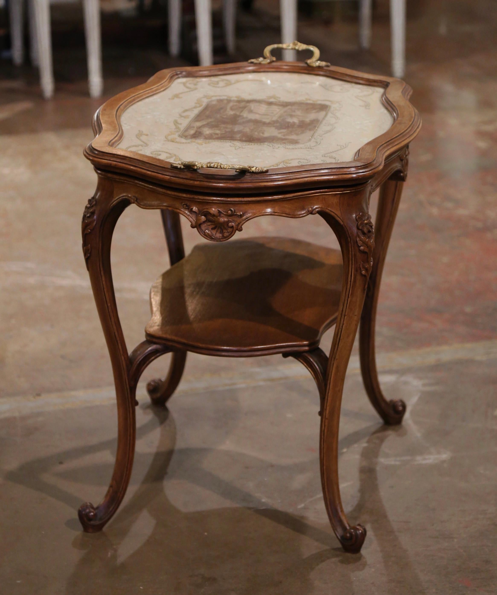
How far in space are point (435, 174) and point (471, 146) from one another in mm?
625

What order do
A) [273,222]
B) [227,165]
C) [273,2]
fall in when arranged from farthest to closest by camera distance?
[273,2]
[273,222]
[227,165]

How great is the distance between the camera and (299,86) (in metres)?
3.60

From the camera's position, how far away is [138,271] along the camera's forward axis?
5.47 meters

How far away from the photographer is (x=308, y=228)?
20.1 feet

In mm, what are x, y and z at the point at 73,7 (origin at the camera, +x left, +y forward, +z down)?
(1594, 13680, -2635)

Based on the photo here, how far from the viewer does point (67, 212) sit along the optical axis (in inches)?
251

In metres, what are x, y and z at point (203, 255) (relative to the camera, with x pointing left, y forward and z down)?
(0.11, 3.66, -0.10)

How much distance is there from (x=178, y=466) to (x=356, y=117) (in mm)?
1051

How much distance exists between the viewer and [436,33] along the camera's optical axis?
38.8ft

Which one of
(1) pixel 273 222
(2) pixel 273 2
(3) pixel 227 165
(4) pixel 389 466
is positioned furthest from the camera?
(2) pixel 273 2

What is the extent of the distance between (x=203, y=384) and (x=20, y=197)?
2552mm

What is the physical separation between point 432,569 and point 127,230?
3201mm

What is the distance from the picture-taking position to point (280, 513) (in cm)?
341

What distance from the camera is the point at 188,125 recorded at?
308cm

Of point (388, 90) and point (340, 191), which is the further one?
point (388, 90)

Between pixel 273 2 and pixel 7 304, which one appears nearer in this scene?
pixel 7 304

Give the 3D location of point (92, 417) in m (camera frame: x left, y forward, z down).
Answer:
(0.42, 4.05, 0.32)

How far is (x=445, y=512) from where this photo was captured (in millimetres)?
3395

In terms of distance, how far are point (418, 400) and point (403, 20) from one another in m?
5.63

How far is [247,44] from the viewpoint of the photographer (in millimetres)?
11281

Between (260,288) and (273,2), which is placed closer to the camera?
(260,288)

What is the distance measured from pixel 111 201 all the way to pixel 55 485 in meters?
1.07
